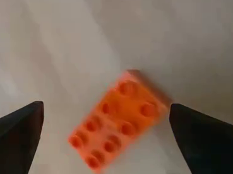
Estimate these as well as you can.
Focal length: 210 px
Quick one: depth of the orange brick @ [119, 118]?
About 5.0 in.
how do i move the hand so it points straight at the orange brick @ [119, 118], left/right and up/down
0.3 in to the right and 0.5 in down in the tool frame.
